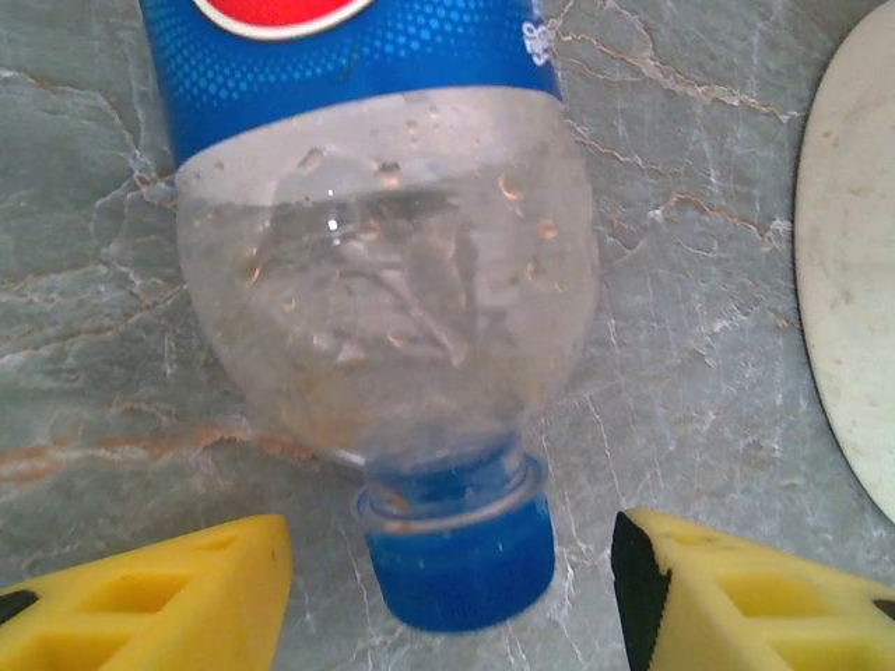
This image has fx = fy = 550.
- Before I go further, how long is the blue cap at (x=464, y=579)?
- I'd put the blue cap at (x=464, y=579) at 1.1 in.
